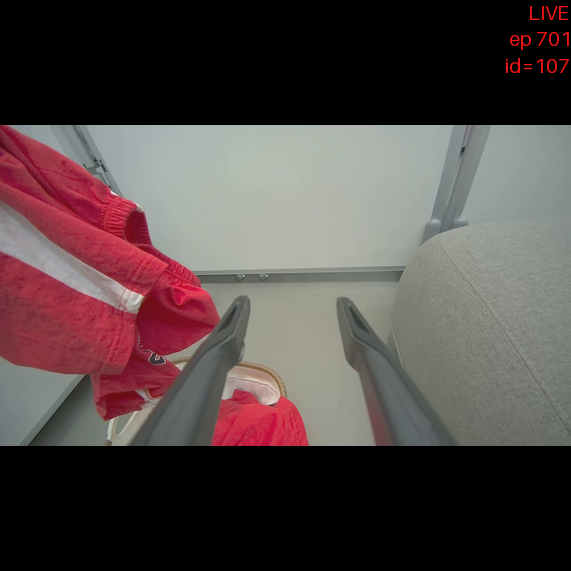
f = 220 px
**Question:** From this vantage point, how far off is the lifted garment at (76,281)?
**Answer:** 145 mm

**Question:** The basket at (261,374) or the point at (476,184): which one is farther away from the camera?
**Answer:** the point at (476,184)

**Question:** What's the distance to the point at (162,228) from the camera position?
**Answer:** 762 mm

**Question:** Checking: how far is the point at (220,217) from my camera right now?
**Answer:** 703 mm

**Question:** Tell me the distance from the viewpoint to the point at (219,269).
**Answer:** 846 mm

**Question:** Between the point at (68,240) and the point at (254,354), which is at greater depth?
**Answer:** the point at (254,354)

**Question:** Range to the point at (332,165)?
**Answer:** 561 mm

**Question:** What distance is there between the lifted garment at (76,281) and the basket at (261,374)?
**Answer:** 347 mm

